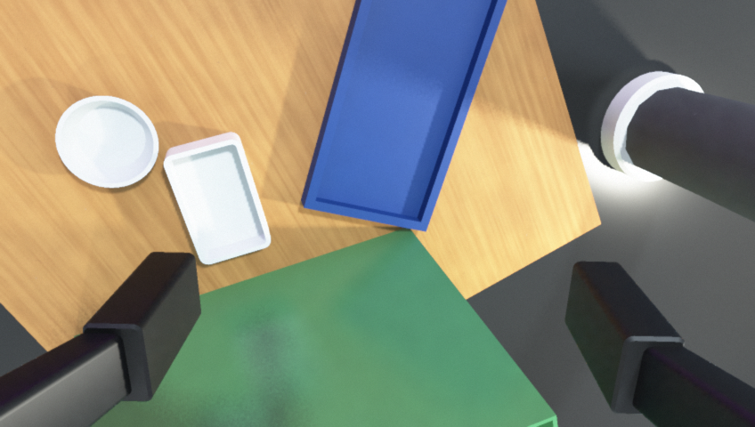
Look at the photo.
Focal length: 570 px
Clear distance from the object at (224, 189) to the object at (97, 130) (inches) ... 0.2
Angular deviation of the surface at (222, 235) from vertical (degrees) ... 90
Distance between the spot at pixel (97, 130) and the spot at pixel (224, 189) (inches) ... 3.6
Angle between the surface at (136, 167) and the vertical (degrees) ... 25
